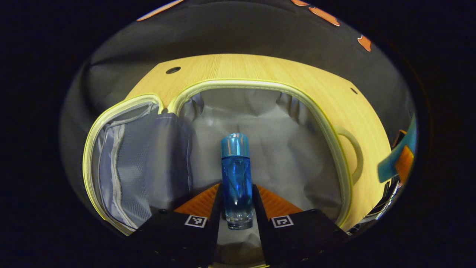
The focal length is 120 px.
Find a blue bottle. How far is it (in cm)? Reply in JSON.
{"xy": [235, 147], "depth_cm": 14.0}
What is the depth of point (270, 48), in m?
0.37
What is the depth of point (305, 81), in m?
0.36
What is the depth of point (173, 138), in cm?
13.2
